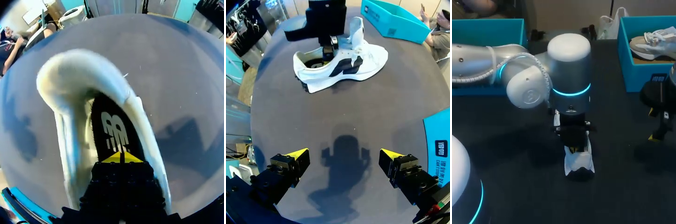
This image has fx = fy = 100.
Estimate the distance between the camera and the spot at pixel (206, 135).
12 cm

Estimate the distance between the camera and the spot at pixel (45, 103).
18 cm

Estimate the distance between the camera and the spot at pixel (147, 32).
16 cm

Estimate the distance between the camera and the spot at pixel (114, 52).
17 cm

Estimate the distance between the camera and the spot at pixel (202, 84).
13 cm

Estimate the distance between the camera and the spot at pixel (184, 54).
14 cm

